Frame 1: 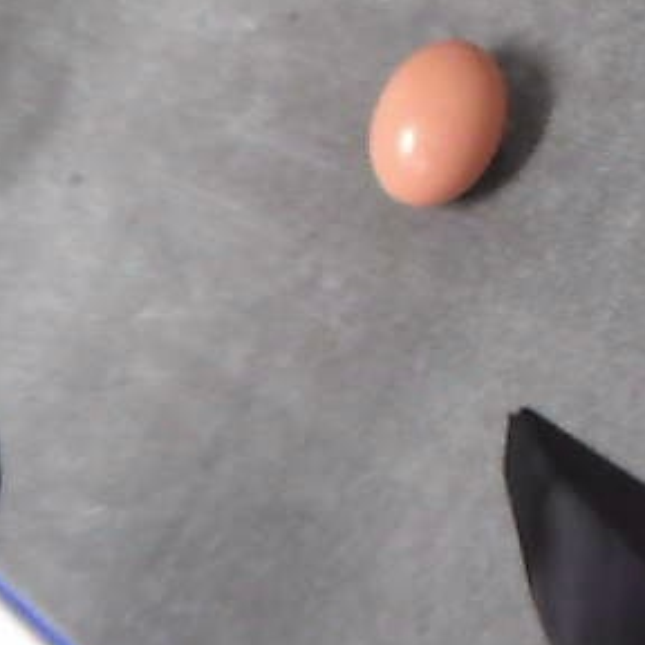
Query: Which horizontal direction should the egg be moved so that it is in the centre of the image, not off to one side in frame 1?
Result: left
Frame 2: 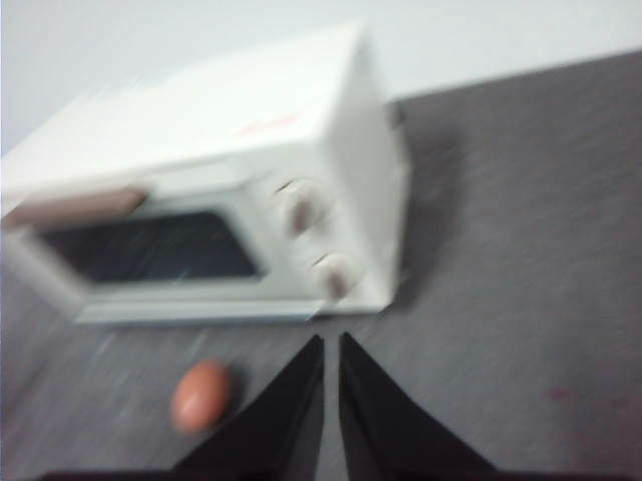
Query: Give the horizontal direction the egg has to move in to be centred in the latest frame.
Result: right
